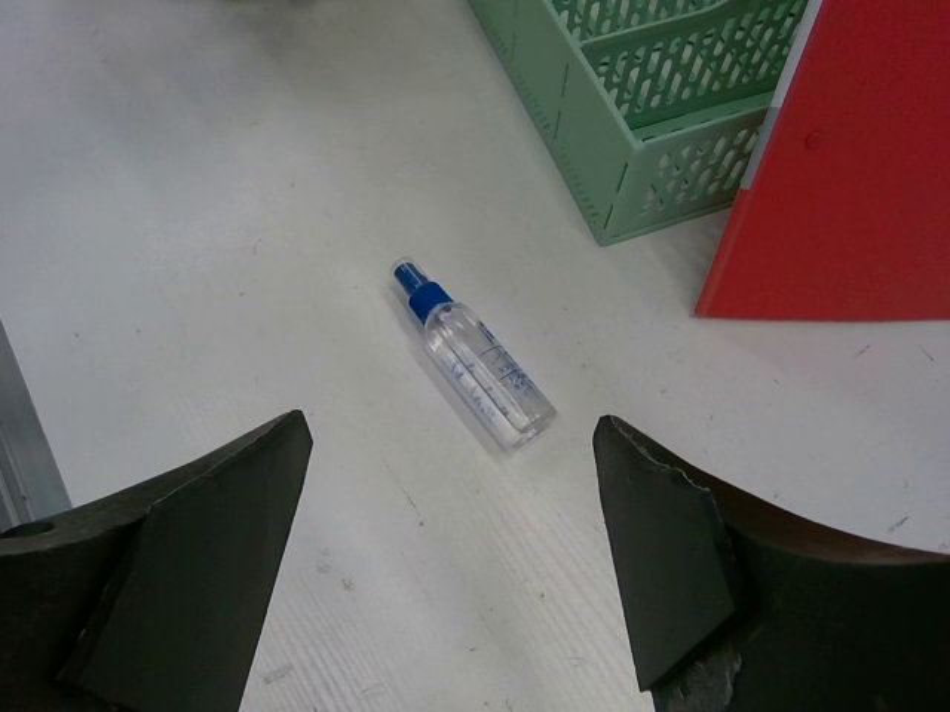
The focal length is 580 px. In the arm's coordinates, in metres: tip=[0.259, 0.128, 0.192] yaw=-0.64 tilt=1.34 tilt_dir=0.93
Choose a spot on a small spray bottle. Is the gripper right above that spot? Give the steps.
Small spray bottle: at (466, 352)
Spot straight below the gripper: (455, 539)
Gap right in the image ~ 0.004 m
Gap up in the image ~ 0.102 m
Image right, in the arm's axes = (cos(yaw), sin(yaw)) = (cos(-0.64), sin(-0.64)) = (0.802, -0.597)
Image up, in the arm's axes = (-sin(yaw), cos(yaw)) = (0.597, 0.802)
Move = gap right * image right + gap up * image up = 0.004 * (0.802, -0.597) + 0.102 * (0.597, 0.802) = (0.064, 0.079) m
New position = tip + move = (0.259, 0.128) + (0.064, 0.079) = (0.323, 0.207) m
Distance to move = sqrt(0.064**2 + 0.079**2) = 0.102 m
Lined up (within 0.02 m)? 0.102 >= 0.02, so no
